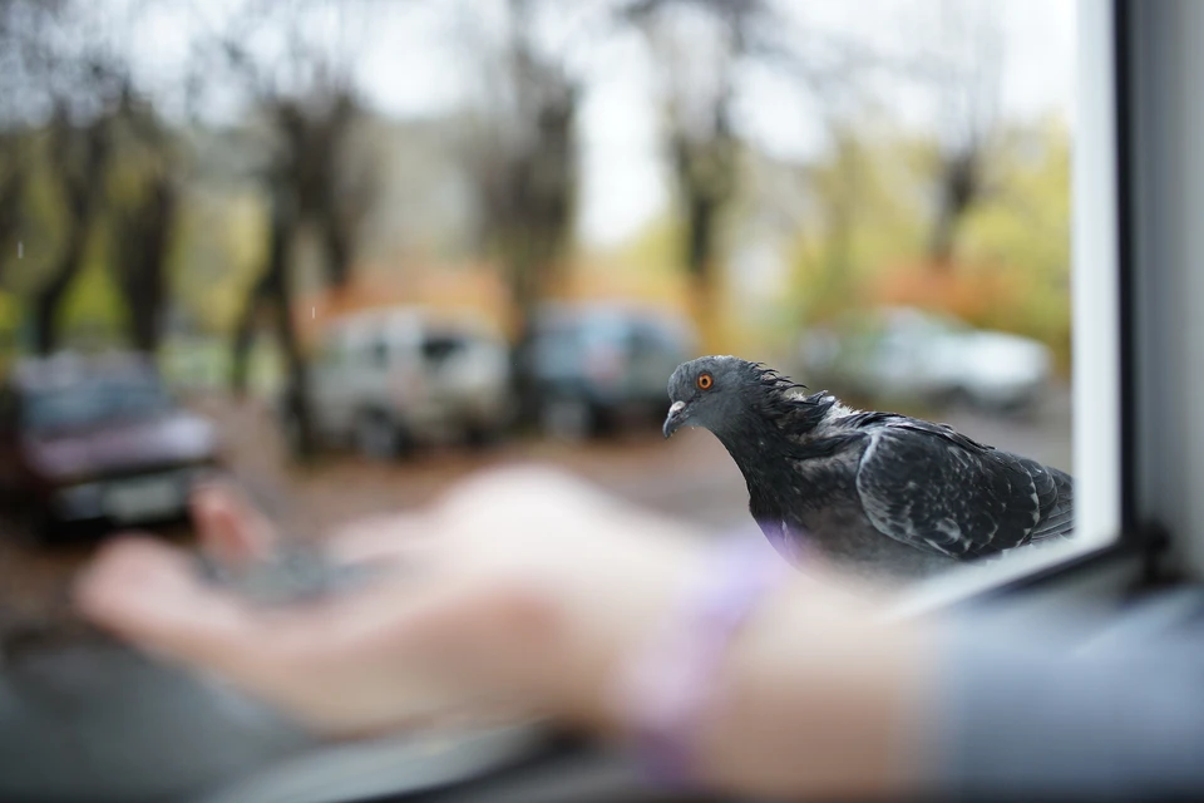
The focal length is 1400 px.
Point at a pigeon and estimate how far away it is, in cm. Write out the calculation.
Position in the image: (867, 477)
Opposite edges: (671, 409), (1062, 537)
Size in the image = √((1062 - 671)² + (537 - 409)²) = 411 px
Physical size ≈ 24.0 cm
Distance from the camera = focal length × physical size / size in the image = 1400 × 24.0 / 411 = 81.8 cm
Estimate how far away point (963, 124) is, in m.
0.942
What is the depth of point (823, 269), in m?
1.006
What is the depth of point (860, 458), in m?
0.813
